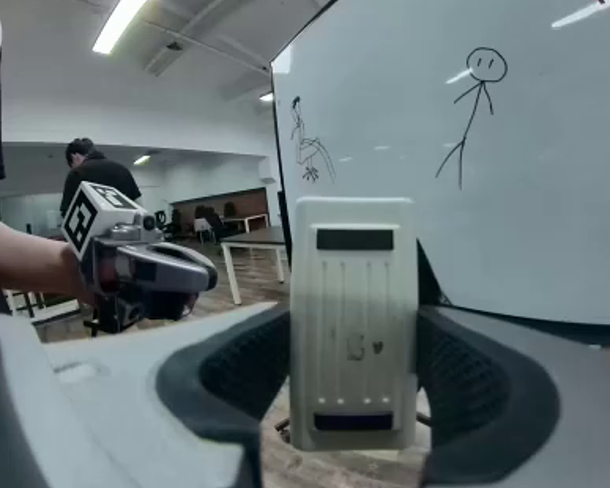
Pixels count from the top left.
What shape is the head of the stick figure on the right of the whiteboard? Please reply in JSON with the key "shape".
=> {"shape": "round"}
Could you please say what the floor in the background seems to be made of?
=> Wood or wood-look planks
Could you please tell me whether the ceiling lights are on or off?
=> Switched on
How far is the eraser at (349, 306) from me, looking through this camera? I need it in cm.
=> 10
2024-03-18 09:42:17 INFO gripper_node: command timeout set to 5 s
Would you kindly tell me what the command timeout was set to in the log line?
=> The command timeout was set to 5 s.
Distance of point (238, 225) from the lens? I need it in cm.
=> 555
